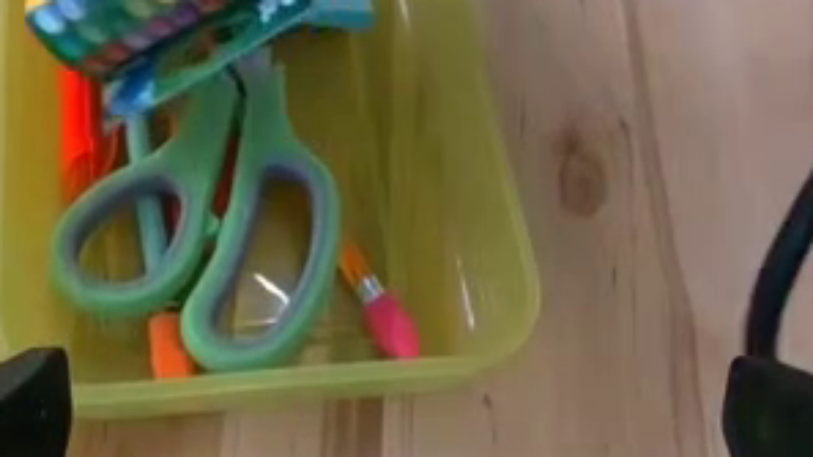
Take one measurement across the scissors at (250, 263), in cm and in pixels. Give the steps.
Physical span ≈ 6.7 cm
Opposite edges: (148, 156), (310, 326)
Span in pixels = √((310 - 148)² + (326 - 156)²) = 235 px
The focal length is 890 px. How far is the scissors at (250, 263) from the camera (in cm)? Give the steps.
Distance = focal length × physical span / span in pixels = 890 × 6.7 / 235 = 25.4 cm
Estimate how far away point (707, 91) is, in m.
0.324
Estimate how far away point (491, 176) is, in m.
0.292
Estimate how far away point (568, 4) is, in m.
0.333
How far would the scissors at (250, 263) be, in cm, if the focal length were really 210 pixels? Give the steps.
Distance = focal length × physical span / span in pixels = 210 × 6.7 / 235 = 6.0 cm
